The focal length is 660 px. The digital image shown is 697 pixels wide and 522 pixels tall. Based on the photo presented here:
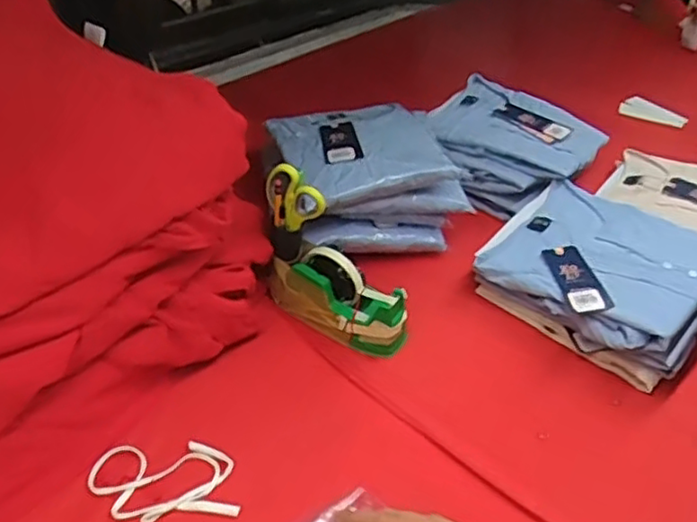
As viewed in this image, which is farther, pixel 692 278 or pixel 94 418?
pixel 692 278

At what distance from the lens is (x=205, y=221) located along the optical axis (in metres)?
0.661

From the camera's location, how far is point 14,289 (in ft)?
1.881

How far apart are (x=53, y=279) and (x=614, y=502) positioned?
57.6 centimetres

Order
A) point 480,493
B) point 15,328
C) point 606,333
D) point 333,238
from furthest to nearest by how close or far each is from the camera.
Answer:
1. point 333,238
2. point 606,333
3. point 480,493
4. point 15,328

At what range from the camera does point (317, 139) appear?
0.917 m

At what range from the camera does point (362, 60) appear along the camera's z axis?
159.1cm

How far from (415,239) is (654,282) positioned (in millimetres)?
305

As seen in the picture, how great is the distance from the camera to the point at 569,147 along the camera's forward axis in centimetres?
100.2

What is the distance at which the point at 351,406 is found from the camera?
720 mm

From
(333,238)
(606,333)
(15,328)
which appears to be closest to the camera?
(15,328)

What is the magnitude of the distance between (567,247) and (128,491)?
580 mm

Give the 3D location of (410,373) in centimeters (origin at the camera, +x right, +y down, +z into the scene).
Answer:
(7.2, 13.0, 75.4)

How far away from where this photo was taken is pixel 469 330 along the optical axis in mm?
822

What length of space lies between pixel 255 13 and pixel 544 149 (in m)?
0.964

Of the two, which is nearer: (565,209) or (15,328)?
(15,328)

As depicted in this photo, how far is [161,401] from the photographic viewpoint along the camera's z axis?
2.334 feet

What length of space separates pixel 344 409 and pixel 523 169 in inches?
18.64

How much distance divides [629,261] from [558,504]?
318 mm

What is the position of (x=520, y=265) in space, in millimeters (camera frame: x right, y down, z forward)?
(218, 5, 829)

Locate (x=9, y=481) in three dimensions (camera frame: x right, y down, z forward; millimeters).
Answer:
(-315, 205, 615)

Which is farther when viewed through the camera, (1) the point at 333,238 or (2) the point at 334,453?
(1) the point at 333,238

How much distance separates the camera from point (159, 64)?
1549 mm
